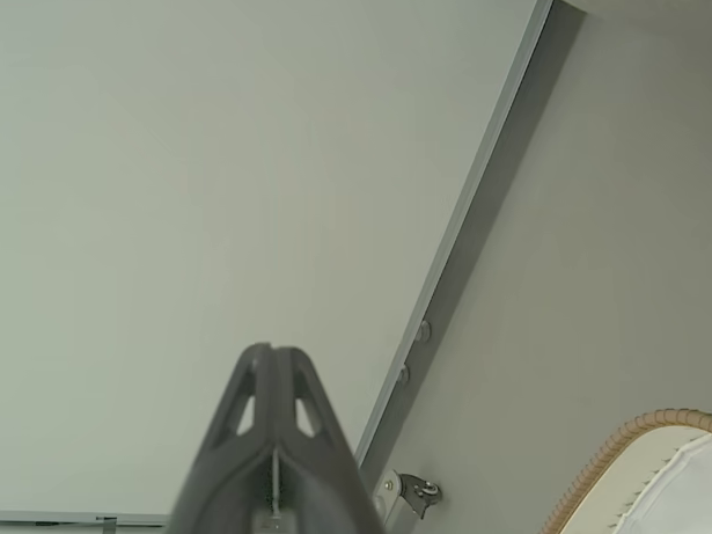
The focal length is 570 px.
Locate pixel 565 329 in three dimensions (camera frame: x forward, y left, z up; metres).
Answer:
(0.698, -0.236, -0.073)

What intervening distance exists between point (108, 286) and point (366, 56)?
42.2 cm

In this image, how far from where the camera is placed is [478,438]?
80.2cm

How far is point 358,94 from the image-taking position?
691 mm

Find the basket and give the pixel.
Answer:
(602, 477)

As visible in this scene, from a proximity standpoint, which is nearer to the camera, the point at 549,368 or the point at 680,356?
the point at 680,356

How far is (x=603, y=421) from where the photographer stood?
62.9 cm

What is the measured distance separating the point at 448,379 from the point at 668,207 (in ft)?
1.30

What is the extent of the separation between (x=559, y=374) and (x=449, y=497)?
0.27 metres

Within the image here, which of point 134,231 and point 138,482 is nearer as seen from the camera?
point 134,231

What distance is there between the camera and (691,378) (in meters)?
0.55

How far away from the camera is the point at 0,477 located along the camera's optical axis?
76.9cm

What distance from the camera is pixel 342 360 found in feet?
2.84

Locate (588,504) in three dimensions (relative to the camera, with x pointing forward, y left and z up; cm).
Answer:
(46.0, -17.8, -18.4)

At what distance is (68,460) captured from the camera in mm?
796

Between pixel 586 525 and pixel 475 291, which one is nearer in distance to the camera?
pixel 586 525

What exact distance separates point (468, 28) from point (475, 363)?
432 mm

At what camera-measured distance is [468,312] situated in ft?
2.86
